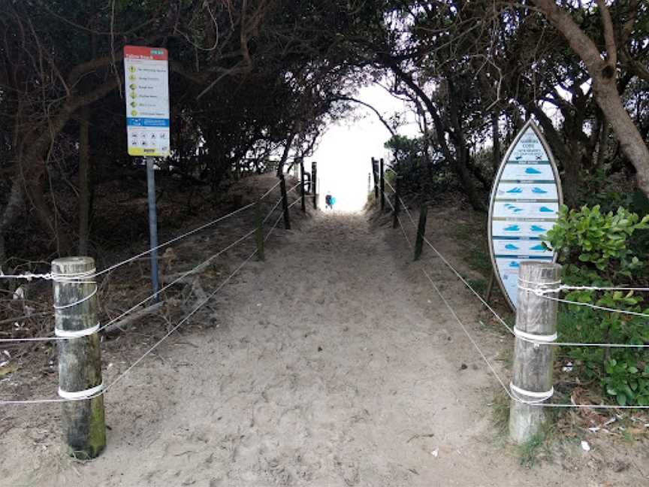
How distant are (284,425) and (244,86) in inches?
241

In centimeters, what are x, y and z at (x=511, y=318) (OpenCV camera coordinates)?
(181, 73, 476)

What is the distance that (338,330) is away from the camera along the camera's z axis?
4945 mm

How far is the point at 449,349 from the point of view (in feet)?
14.4

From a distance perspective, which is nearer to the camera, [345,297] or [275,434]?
[275,434]

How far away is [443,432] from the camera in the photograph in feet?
11.0

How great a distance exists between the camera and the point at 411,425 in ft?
11.2

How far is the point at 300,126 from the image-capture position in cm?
1198

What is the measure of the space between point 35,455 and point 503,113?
320 inches

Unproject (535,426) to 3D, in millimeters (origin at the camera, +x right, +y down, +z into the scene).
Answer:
(1281, 1112, 2977)

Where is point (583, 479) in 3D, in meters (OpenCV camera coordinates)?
(1.48, 1.35, 2.80)

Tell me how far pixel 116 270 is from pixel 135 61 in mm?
2879

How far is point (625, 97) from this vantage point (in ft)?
29.4

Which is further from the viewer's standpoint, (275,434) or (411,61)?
(411,61)

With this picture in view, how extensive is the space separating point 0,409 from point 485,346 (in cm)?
377

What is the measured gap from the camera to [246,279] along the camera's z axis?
605 centimetres

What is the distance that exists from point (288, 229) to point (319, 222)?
2089 millimetres

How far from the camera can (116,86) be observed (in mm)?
5035

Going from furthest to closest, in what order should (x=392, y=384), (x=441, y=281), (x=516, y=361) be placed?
(x=441, y=281) > (x=392, y=384) > (x=516, y=361)

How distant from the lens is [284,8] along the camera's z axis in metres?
6.05

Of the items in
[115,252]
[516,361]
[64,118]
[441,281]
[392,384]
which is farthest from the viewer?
[115,252]

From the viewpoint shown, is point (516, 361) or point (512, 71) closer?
point (516, 361)

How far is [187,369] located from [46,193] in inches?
180
